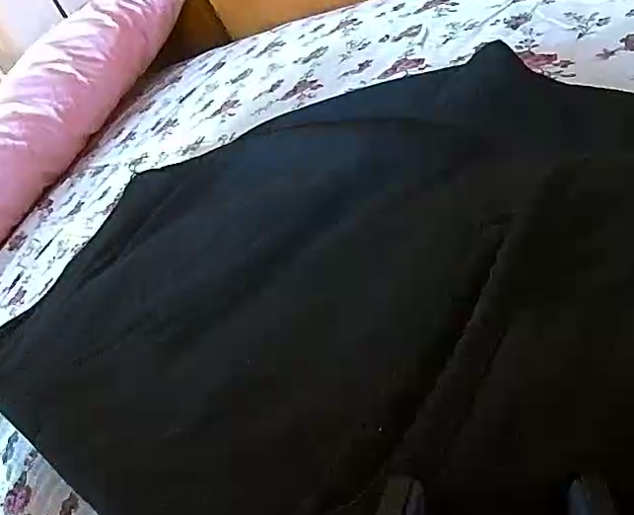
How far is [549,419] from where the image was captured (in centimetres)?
11.8

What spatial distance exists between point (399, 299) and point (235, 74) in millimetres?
461

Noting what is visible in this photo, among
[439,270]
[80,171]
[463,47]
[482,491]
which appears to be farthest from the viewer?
[80,171]

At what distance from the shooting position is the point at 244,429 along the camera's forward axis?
7.28 inches

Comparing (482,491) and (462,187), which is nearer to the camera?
(482,491)

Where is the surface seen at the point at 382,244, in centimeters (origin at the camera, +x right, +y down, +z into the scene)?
(2.2, -0.4, 20.8)

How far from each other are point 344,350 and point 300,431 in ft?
0.094

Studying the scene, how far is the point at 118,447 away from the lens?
21.4cm

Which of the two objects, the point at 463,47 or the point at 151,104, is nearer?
the point at 463,47

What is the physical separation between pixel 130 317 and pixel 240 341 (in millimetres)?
83

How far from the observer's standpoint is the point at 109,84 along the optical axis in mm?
702

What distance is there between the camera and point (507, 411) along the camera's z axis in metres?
0.125

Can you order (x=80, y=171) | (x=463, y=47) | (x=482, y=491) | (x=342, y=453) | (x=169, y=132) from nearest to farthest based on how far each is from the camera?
(x=482, y=491)
(x=342, y=453)
(x=463, y=47)
(x=169, y=132)
(x=80, y=171)

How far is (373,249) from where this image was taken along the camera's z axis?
0.688 feet

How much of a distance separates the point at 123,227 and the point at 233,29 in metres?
0.488

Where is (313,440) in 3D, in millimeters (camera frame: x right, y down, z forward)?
(-2, 51, 167)

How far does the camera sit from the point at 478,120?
22.8 centimetres

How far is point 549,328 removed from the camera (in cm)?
13.1

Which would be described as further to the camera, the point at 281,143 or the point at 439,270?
the point at 281,143

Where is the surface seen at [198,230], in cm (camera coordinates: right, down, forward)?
(-5.8, -1.4, 29.2)

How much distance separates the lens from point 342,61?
44.4 cm

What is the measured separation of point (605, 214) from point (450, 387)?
0.059 m

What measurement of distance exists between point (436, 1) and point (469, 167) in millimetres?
303
